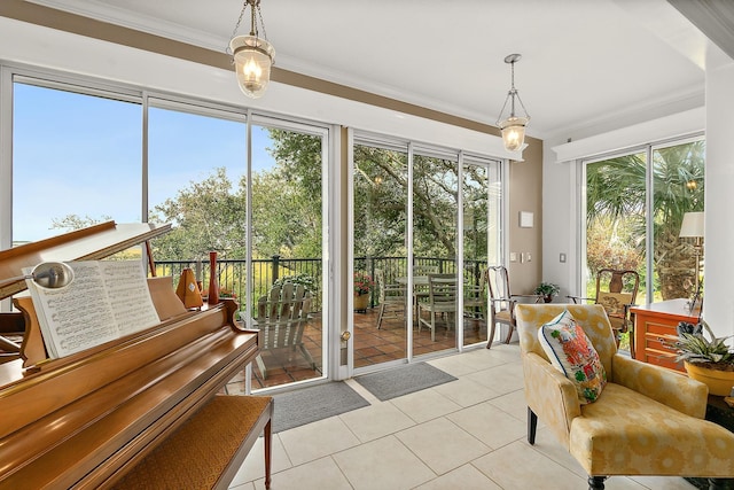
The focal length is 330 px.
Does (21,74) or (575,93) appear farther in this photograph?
(575,93)

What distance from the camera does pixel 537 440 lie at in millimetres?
2117

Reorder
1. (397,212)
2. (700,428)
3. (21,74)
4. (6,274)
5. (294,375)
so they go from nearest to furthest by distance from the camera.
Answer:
(6,274)
(700,428)
(21,74)
(294,375)
(397,212)

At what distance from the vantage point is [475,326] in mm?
4168

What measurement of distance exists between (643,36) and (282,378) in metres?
3.93

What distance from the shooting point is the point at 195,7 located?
85.2 inches

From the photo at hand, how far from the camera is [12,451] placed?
0.69 m

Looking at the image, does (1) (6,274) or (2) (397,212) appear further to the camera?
(2) (397,212)

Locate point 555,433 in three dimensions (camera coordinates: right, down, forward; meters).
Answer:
(0.99, 0.99, 1.72)

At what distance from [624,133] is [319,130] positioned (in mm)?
3428

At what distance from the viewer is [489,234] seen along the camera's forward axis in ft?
14.0

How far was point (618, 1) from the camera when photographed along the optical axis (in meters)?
1.65

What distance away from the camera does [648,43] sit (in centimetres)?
251

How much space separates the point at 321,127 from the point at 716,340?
10.1 ft

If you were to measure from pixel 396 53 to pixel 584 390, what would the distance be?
2686 mm

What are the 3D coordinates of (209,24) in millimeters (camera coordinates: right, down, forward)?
(-1131, -1580, 2344)

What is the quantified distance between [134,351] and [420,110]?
11.0 feet

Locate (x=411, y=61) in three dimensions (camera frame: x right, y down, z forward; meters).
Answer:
(0.38, -1.58, 2.82)

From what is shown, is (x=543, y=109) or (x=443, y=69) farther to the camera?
(x=543, y=109)

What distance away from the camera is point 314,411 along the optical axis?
2486mm

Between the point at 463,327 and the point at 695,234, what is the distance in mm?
2308

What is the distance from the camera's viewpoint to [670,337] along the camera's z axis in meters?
1.94

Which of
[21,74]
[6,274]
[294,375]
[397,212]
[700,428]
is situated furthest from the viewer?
[397,212]
